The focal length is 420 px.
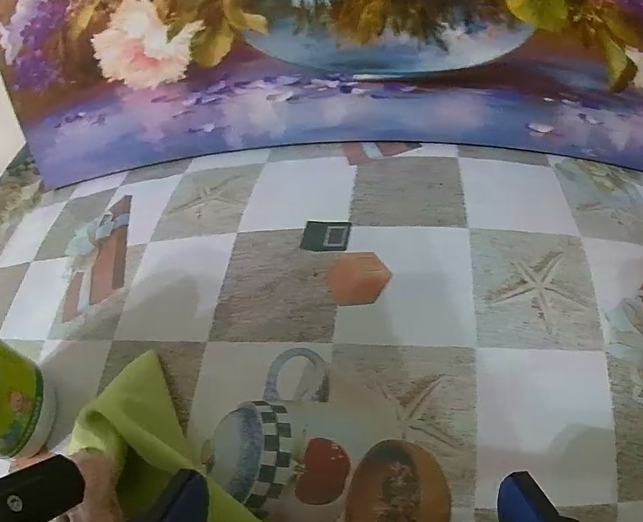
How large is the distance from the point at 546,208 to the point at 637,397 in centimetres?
11.5

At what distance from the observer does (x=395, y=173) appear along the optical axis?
0.801 feet

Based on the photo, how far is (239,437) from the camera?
0.526 ft

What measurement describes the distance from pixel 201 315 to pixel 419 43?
0.199 meters

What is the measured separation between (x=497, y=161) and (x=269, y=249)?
0.150 m

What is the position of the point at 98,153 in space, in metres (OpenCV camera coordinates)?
(-0.185, -0.100, 0.306)

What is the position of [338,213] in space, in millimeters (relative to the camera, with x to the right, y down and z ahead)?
(9, -27, 230)

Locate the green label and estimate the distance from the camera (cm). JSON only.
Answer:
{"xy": [5, 403], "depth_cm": 14.9}

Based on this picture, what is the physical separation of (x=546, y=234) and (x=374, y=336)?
11.0 cm

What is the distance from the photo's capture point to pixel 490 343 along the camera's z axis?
0.543 feet

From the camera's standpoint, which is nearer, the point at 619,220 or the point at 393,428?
the point at 393,428

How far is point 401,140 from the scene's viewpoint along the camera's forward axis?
264 millimetres

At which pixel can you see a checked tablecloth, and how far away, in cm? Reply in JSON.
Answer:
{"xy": [410, 289], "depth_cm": 19.0}

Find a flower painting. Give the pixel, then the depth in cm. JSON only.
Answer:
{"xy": [376, 19], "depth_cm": 21.8}

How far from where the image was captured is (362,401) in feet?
0.527

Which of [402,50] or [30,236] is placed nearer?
[402,50]

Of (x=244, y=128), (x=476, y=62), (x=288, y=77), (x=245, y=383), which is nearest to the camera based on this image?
(x=245, y=383)

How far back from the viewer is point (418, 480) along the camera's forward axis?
13.6cm

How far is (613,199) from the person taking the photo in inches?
8.27

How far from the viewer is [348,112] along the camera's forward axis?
0.259m
